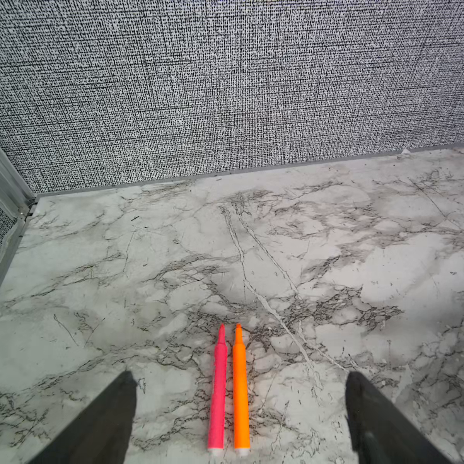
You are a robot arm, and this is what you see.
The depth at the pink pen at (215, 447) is 25.0 cm.
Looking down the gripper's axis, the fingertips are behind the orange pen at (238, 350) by 15.3 cm.
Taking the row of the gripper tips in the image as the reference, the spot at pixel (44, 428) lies below it.
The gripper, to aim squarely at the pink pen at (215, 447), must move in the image down.
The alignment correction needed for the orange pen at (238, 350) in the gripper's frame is 0.1 cm to the right and 16.1 cm down.
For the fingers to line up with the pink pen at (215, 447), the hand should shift 2.2 cm to the left.
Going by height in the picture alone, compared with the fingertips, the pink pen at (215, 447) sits lower.
